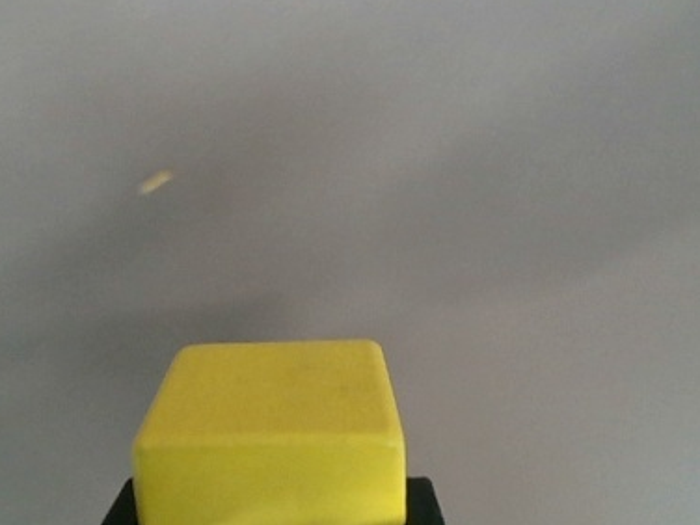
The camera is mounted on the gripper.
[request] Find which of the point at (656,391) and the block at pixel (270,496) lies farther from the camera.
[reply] The point at (656,391)
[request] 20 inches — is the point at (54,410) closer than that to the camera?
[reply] Yes
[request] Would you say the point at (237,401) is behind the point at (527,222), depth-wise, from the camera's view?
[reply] No
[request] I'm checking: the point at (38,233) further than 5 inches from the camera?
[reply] Yes
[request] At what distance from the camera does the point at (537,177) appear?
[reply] 10.3 inches
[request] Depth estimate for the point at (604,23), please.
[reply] 9.5 inches
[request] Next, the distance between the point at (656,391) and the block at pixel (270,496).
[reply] 8.9 inches
